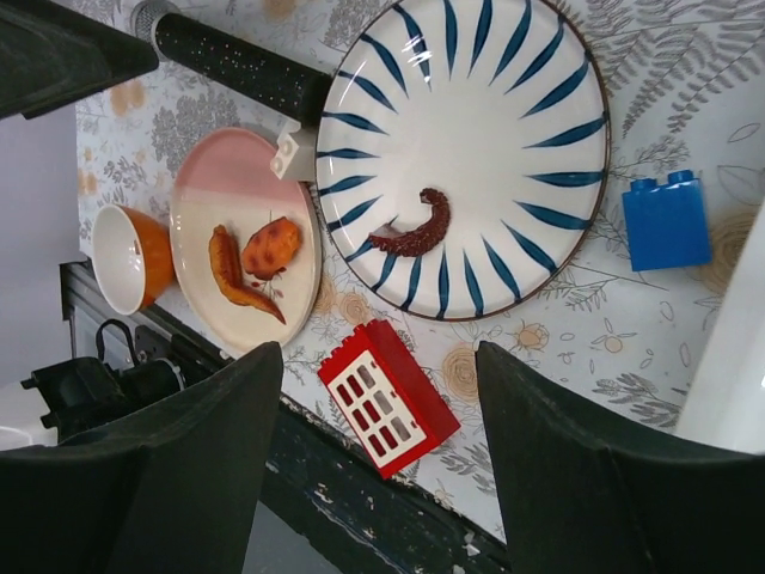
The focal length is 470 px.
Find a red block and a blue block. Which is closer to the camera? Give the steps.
Red block: pixel (399, 417), depth ~ 32.4 cm
Blue block: pixel (667, 233), depth ~ 21.2 cm
Comparison: 21.2 < 32.4
Closer: blue block
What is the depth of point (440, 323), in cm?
33.2
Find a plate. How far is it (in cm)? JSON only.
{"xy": [471, 101], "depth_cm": 28.5}
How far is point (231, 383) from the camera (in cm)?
10.5
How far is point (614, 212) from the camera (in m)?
0.253
